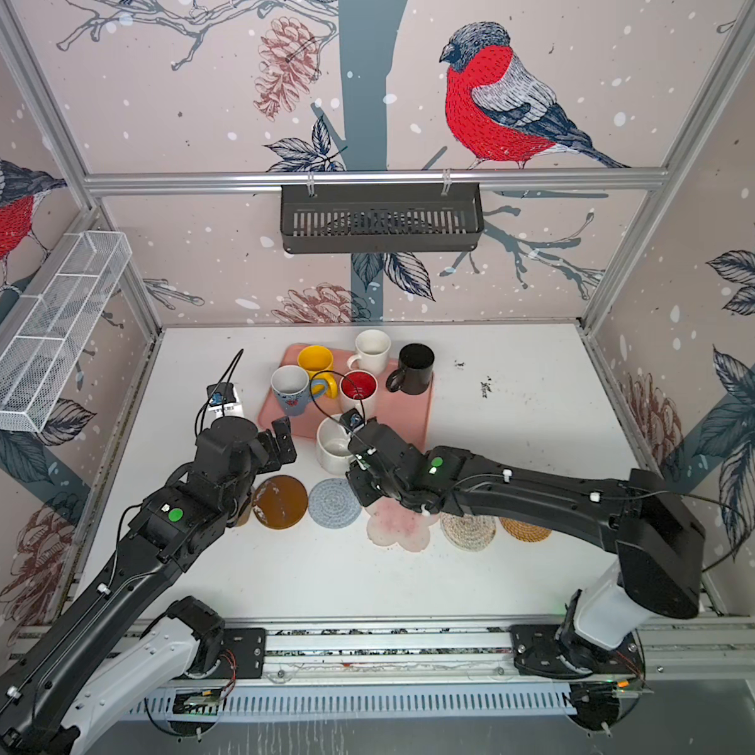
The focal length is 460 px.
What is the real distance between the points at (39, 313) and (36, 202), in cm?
22.2
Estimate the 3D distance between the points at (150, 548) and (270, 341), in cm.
78.0
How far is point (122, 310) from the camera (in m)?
1.166
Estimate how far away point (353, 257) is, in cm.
113.3
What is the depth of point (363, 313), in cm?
125.8
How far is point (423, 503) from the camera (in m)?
0.580
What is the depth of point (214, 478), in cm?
52.9
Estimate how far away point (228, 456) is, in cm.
53.1
